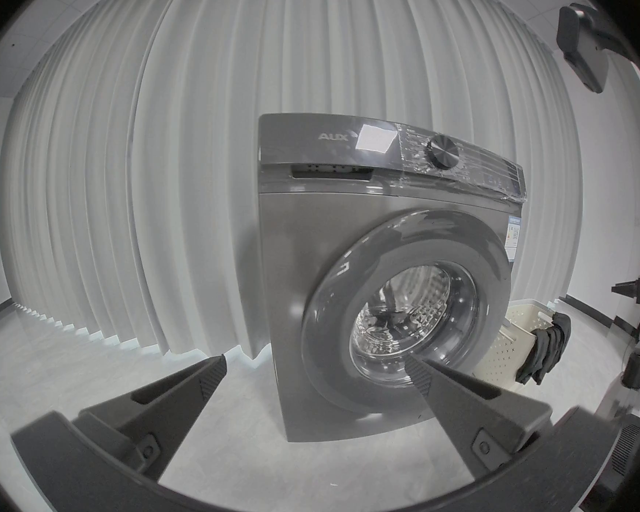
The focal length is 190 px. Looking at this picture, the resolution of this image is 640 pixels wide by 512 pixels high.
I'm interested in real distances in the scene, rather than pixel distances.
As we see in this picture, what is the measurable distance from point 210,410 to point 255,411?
0.180 metres

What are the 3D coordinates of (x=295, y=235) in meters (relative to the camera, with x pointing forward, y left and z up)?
(0.288, 0.037, 0.032)

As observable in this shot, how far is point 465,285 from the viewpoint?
35.8cm

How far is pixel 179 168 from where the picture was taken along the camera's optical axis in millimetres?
558

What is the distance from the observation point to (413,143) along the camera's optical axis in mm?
267

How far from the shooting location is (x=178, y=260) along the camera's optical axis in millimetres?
662

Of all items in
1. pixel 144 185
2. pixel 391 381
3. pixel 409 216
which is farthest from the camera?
pixel 144 185

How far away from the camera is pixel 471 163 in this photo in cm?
28.2

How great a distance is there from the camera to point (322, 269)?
1.005 feet

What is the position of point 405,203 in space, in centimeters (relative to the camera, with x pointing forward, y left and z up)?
(28.9, -13.7, 8.4)

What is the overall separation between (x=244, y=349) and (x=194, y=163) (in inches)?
33.16

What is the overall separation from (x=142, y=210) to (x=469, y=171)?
1040mm

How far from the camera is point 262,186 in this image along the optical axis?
26.4 cm

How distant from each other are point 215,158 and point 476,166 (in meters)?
0.762

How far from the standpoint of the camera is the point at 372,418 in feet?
1.425

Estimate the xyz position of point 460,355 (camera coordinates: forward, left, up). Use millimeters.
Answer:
(369, -347, -239)

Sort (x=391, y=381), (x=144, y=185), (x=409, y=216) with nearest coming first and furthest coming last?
(x=409, y=216), (x=391, y=381), (x=144, y=185)

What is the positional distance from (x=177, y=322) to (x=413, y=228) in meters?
1.014

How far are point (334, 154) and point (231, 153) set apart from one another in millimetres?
527

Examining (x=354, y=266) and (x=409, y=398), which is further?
(x=409, y=398)

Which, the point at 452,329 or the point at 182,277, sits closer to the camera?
the point at 452,329

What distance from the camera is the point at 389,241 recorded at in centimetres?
27.9

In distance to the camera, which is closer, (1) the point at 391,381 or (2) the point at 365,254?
(2) the point at 365,254
